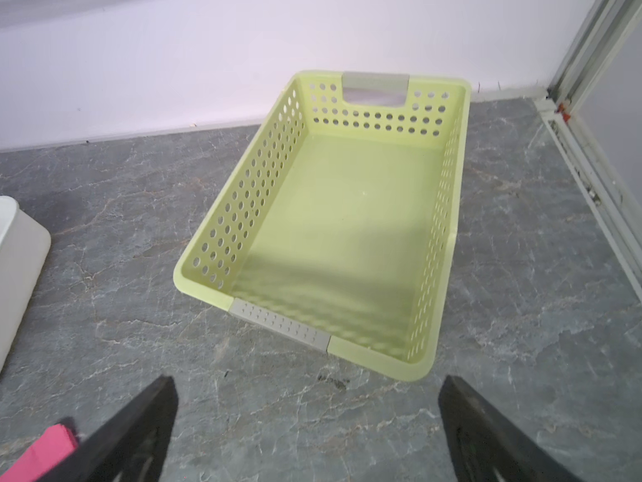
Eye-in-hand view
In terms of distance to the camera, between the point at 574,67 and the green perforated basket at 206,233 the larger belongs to the point at 574,67.
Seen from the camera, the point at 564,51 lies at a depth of 39.2 cm.
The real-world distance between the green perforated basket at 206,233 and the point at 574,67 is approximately 51.4 cm.
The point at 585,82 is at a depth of 39.0 cm.
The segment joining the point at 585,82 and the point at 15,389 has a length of 77.2 cm.
